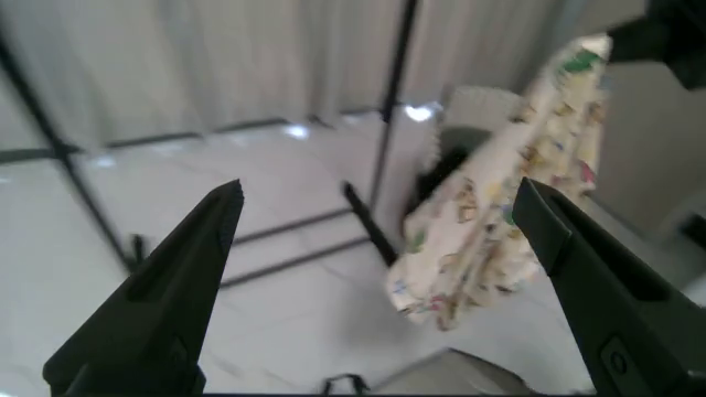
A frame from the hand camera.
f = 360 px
Is the spot at pixel 333,150 more in the foreground than the spot at pixel 255,322? Format: JSON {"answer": false}
how far away is the spot at pixel 333,150 from the spot at pixel 290,38
Use m. Format: JSON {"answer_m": 0.48}
distance from camera to the spot at pixel 290,38? Use m. Format: JSON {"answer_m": 1.39}
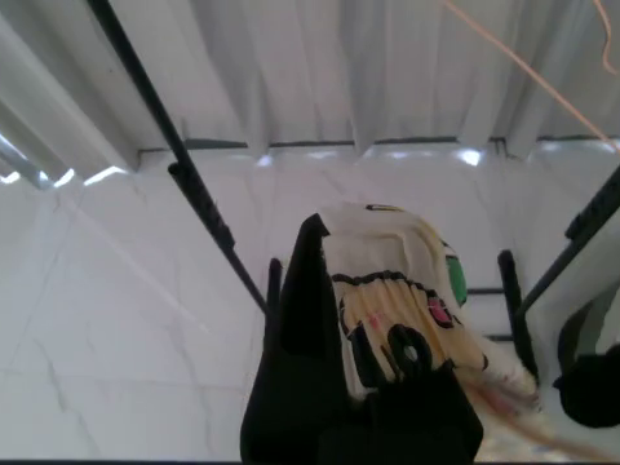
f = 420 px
Is the spot at pixel 562,76 more in the foreground than the spot at pixel 605,348? Format: JSON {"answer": false}
how far away is the spot at pixel 605,348 from the spot at pixel 207,177
Use m. Format: JSON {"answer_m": 1.33}
distance from camera to the spot at pixel 122,260? Use m. Format: JSON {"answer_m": 1.48}
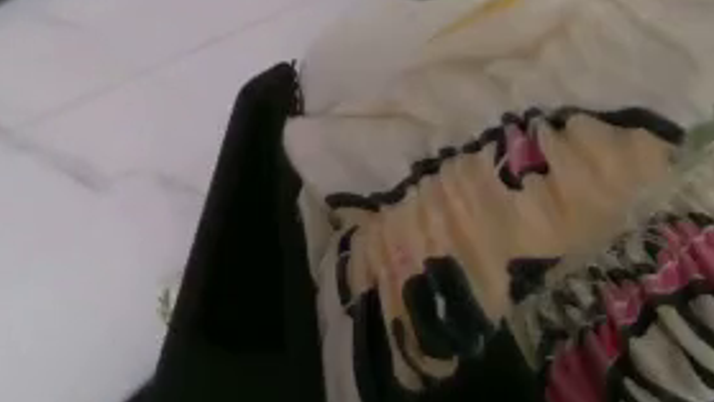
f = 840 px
how far away is the spot at pixel 195,67 from the spot at pixel 152,193
Use m. Format: JSON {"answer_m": 0.14}
distance from camera to the spot at pixel 188,126? Use m. Format: JSON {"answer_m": 0.83}
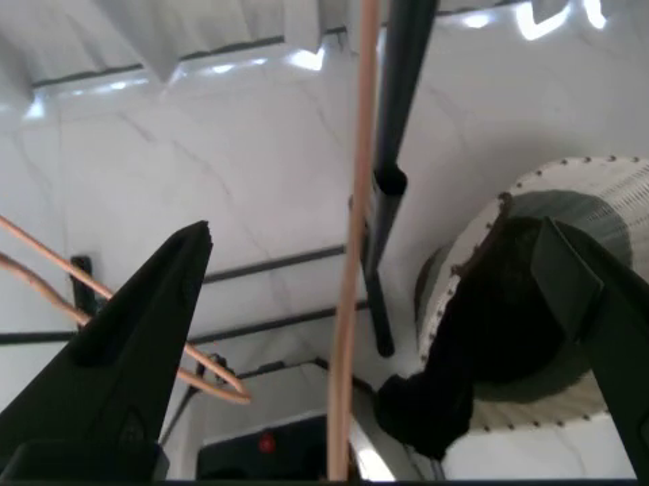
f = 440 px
how far away is the spot at pixel 12,97 from the spot at pixel 18,143
Use m. Format: JSON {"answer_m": 0.12}
distance from camera to the spot at pixel 467,97? Use m. Format: JSON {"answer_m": 1.14}
